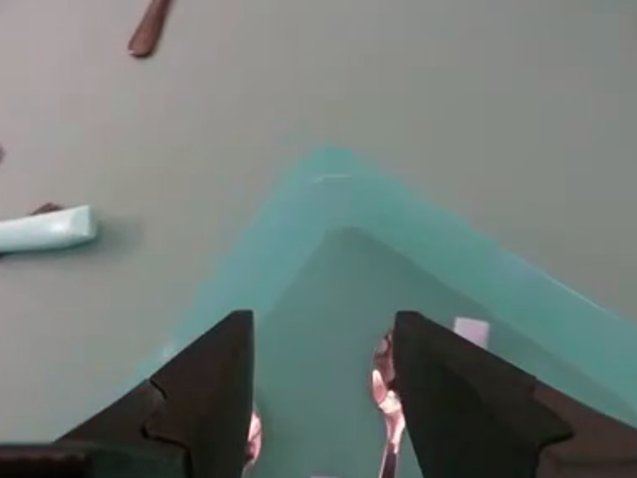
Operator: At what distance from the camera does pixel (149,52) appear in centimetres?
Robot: 31.8 cm
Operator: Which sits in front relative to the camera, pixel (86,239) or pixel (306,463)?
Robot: pixel (306,463)
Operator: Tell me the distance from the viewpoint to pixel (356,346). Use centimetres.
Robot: 25.8 cm
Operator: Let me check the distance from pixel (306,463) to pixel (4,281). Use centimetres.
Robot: 19.3 cm
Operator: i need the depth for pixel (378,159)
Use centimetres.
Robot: 28.3 cm
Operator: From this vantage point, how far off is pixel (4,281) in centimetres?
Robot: 29.0 cm
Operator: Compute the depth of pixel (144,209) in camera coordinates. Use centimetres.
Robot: 29.1 cm
